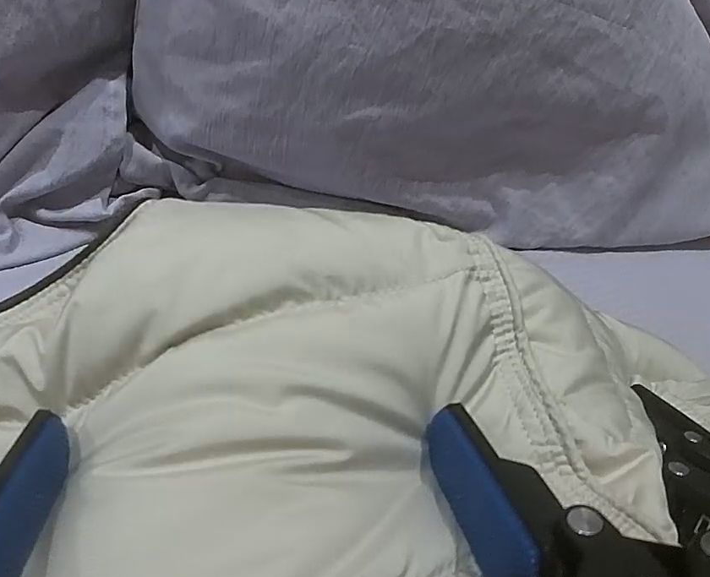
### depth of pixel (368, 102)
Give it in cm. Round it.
Around 27 cm.

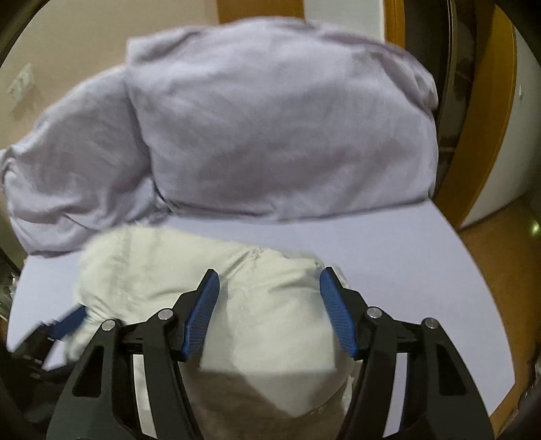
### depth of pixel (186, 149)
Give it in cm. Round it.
Around 27 cm.

